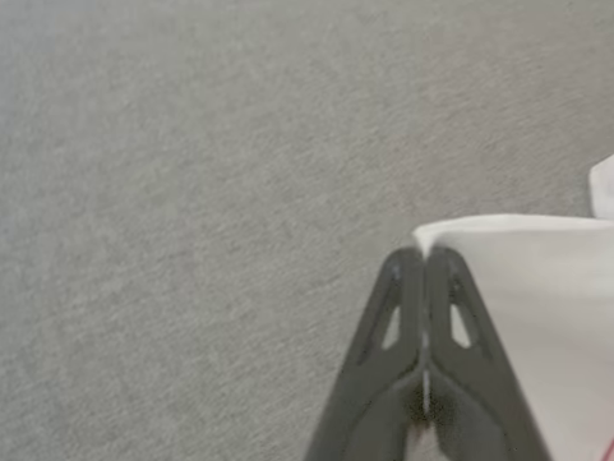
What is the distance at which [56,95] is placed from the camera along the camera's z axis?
0.25 metres

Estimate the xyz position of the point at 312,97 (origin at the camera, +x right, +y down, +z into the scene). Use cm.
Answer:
(0.2, -5.4, 25.6)

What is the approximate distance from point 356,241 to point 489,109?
0.285 ft

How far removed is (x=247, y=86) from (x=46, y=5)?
0.307ft

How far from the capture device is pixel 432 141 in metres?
0.25

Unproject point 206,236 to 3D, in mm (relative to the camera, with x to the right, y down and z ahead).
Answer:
(-34, 2, 227)

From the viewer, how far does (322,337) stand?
0.703ft

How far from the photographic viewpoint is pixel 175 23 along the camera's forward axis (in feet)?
0.90

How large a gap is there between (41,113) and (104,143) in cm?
2.7

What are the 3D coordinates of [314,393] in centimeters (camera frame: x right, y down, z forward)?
(0.3, 5.3, 20.8)

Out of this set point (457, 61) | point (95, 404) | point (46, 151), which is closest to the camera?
point (95, 404)

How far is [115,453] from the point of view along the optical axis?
0.20 metres

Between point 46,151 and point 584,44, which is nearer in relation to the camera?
point 46,151

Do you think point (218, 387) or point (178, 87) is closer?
point (218, 387)

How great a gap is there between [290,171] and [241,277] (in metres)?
0.04

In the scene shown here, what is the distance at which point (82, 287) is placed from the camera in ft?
0.72

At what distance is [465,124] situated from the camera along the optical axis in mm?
254

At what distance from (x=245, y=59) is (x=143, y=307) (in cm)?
11.1

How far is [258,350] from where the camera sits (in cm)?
21.2

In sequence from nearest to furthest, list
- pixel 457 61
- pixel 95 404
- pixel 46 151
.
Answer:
pixel 95 404
pixel 46 151
pixel 457 61

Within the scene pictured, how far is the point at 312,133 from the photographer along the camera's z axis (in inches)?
9.76

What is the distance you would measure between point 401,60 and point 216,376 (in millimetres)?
151

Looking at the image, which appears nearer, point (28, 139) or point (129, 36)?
point (28, 139)
